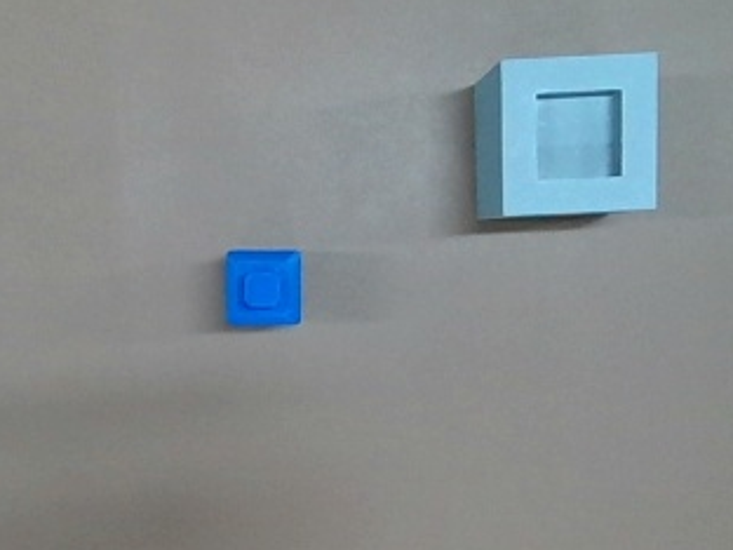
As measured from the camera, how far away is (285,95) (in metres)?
0.620

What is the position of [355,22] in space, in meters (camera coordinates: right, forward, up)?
(-0.009, 0.622, 0.166)

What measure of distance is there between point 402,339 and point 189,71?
232 mm

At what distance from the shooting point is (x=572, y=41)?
634 millimetres

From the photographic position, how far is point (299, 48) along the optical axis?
2.034 feet

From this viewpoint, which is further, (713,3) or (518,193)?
(713,3)

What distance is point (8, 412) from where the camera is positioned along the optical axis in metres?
0.608

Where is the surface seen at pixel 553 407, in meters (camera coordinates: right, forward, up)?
(0.128, 0.638, -0.093)

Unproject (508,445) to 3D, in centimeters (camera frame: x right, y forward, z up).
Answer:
(9.8, 63.6, -11.9)

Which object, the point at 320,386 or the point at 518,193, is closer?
the point at 518,193

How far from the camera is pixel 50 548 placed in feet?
2.007

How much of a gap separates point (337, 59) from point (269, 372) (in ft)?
0.706

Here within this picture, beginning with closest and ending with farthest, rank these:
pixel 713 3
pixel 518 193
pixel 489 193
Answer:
1. pixel 518 193
2. pixel 489 193
3. pixel 713 3

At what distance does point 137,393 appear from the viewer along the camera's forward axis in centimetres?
61.6

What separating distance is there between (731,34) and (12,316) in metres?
0.519

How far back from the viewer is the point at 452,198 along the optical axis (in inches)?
24.81

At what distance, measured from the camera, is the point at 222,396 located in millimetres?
620

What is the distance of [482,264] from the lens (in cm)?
63.3

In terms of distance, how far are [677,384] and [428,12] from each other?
304mm

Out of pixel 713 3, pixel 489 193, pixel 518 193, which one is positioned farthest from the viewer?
pixel 713 3

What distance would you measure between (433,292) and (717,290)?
0.632ft

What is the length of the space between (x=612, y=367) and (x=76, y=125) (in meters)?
0.402

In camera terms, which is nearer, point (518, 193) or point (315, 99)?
point (518, 193)
